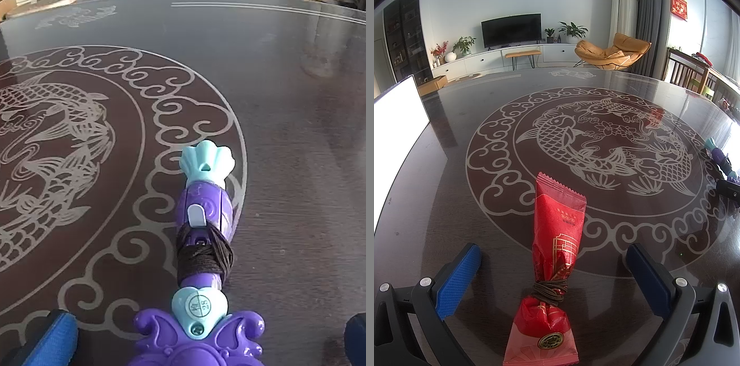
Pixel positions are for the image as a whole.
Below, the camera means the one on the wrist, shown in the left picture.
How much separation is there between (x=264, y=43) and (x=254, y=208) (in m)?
0.21

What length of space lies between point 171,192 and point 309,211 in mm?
70

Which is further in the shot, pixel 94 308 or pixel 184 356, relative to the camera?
pixel 94 308

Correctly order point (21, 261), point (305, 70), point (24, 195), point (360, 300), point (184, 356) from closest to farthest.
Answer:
point (184, 356) → point (360, 300) → point (21, 261) → point (24, 195) → point (305, 70)

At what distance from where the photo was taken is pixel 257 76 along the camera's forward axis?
0.24m

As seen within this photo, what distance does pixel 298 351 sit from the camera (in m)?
0.11

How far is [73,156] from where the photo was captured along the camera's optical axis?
0.611ft

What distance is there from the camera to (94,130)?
7.97 inches

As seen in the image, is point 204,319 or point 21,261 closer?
point 204,319

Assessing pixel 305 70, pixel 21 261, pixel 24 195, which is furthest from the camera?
pixel 305 70

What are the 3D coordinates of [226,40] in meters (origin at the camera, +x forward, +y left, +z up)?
(0.299, -0.041, 0.143)

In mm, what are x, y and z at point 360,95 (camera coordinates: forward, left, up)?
(231, -143, 76)

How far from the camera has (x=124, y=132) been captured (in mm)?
198

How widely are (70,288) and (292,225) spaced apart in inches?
4.14

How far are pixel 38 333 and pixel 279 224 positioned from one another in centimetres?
11.3

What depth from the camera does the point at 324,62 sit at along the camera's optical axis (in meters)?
0.27

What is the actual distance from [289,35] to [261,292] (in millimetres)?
294

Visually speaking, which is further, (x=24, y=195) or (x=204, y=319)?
(x=24, y=195)

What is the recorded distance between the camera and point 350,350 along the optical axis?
0.09m

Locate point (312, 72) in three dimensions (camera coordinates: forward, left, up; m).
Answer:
(0.255, -0.110, 0.099)

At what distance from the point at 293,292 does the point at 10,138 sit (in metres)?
0.20

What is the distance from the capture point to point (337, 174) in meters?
0.17

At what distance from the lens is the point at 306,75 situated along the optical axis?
0.25 meters
